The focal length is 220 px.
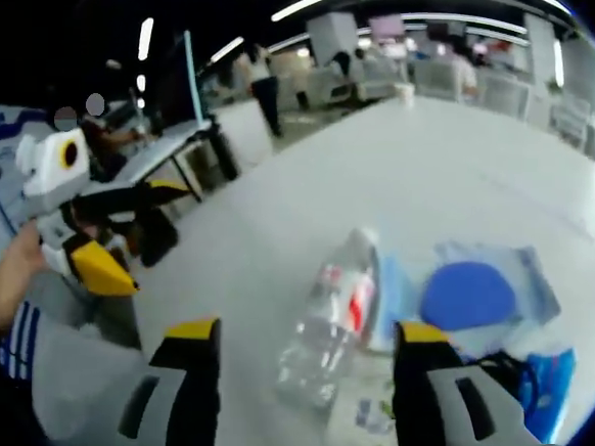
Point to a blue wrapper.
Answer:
(549, 387)

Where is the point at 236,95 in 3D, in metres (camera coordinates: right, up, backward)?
(-1.441, 2.998, -4.359)

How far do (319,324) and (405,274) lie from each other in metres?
0.106

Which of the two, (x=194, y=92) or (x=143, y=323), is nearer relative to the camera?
(x=143, y=323)

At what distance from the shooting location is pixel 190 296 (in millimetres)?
266

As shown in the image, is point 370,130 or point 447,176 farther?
point 370,130

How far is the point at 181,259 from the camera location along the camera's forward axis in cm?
33.3

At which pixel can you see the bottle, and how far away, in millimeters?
[336, 316], 146 millimeters

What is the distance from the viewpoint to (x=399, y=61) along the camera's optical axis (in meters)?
2.084

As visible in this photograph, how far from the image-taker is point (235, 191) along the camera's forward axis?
1.476 ft

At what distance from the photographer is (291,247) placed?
285 millimetres

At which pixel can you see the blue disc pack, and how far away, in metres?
(478, 295), 0.147 metres

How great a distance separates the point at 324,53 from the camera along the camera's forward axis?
4.011m

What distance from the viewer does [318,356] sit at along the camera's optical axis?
0.562 ft

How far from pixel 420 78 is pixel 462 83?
46.0cm

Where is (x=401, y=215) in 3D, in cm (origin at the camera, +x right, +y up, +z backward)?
(14.1, 1.1, -27.3)

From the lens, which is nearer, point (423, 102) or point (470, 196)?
point (470, 196)

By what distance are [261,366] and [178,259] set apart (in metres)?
0.245

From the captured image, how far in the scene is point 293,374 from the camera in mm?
164

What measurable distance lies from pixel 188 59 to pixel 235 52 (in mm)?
5343
